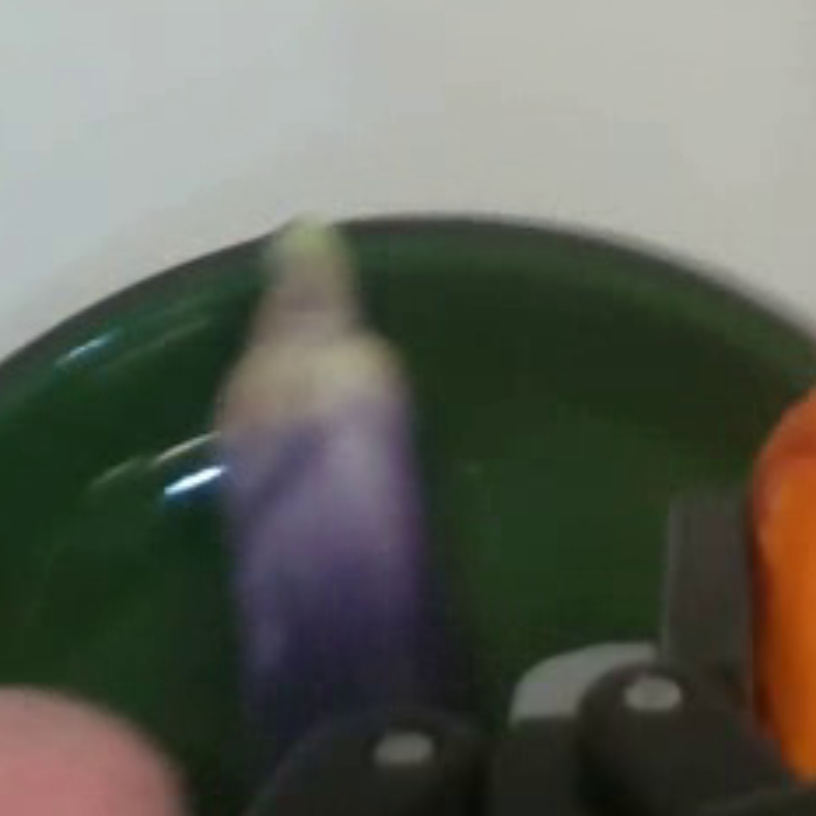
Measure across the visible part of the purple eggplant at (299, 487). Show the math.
Real span ≈ 3.0 cm
Endpoints: (222, 497), (417, 472)
Span in pixels = sqrt((417 - 222)^2 + (497 - 472)^2) = 197 px
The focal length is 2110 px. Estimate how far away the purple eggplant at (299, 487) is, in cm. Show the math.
Distance = focal length * real span / span in pixels = 2110 * 3.0 / 197 = 32.1 cm
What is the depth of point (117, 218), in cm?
37.3
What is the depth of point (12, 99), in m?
0.381
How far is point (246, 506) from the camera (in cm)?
32.6
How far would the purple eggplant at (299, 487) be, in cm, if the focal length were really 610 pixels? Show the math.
Distance = focal length * real span / span in pixels = 610 * 3.0 / 197 = 9.3 cm
